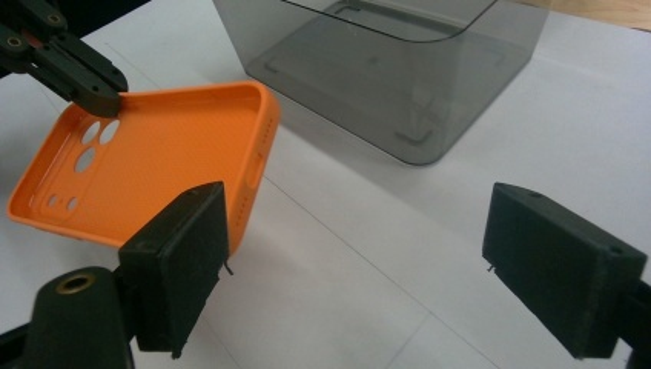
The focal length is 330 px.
Could you tell me how far apart pixel 324,300 and pixel 310,145 really are?
Answer:
12.3cm.
Say the depth of pixel 545,332.
Answer:
16.5cm.
Give the depth of pixel 243,331 relative to the camera.
Answer:
19.2cm.
Which one is deeper in the image, pixel 493,116 or pixel 264,259?
Answer:
Pixel 493,116.
Depth estimate for pixel 324,300, please.
Answer:
19.5cm.
Camera-to-pixel 310,145 range?
Answer:
26.6cm.
Is pixel 525,163 more distant from the camera than 44cm? Yes or no?
Answer:
No.
Estimate the real-world distance between pixel 243,331 and pixel 264,259.
Answer:
4.5cm.
